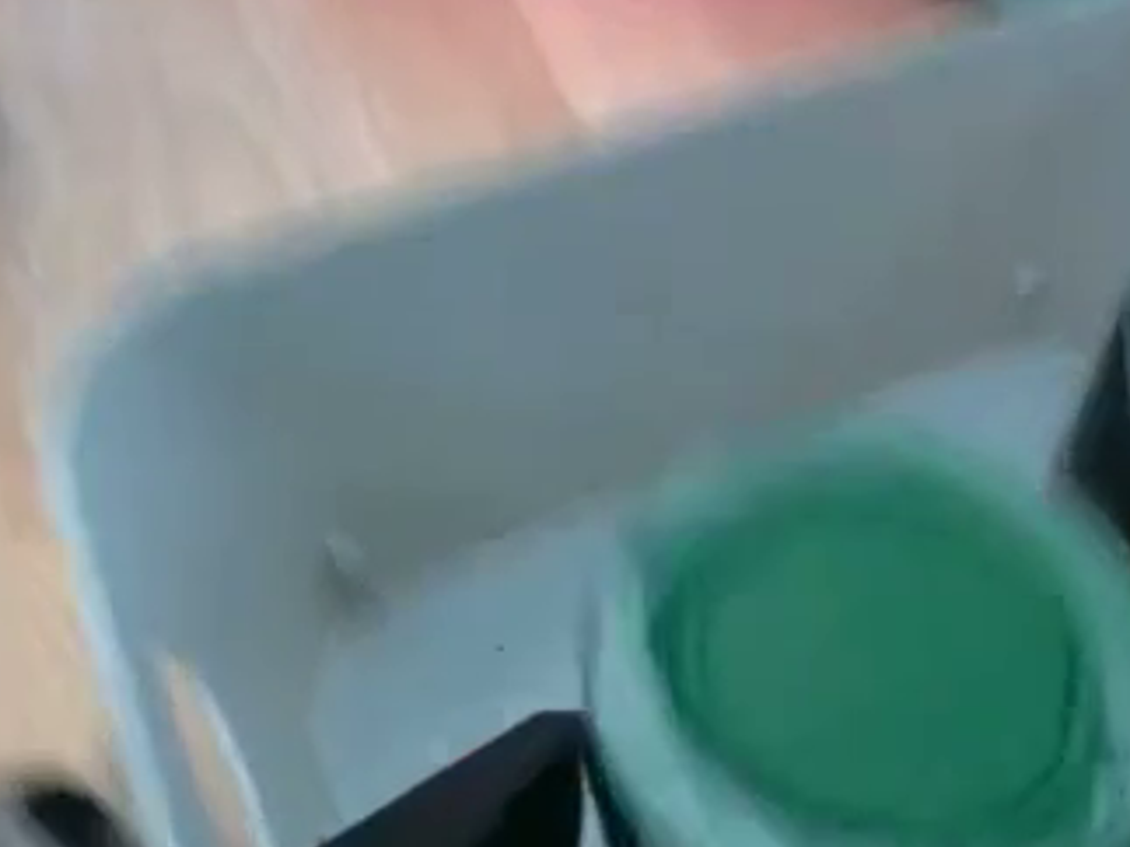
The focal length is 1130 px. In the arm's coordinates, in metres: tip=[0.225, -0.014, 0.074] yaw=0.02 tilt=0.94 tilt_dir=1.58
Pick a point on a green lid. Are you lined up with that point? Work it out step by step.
Green lid: pixel (869, 712)
Going straight down, the gripper lands at: (844, 747)
Gap right in the picture ≈ -0.001 m
Gap up in the picture ≈ -0.008 m (measured parallel to the ground, though from here the point appears above the landing spot)
Picture right, in the arm's axes = (cos(yaw), sin(yaw)) = (cos(0.02), sin(0.02)) = (1.000, 0.020)
Picture up, in the arm's axes = (-sin(yaw), cos(yaw)) = (-0.020, 1.000)
Move = gap right * picture right + gap up * picture up = -0.001 * (1.000, 0.020) + (-0.008) * (-0.020, 1.000) = (-0.001, -0.008) m
Goal = tip + move = (0.225, -0.014) + (-0.001, -0.008) = (0.224, -0.022) m
Distance to move = sqrt((-0.001)^2 + (-0.008)^2) = 0.008 m
Lined up (within 0.02 m)? 0.008 < 0.02, so yes
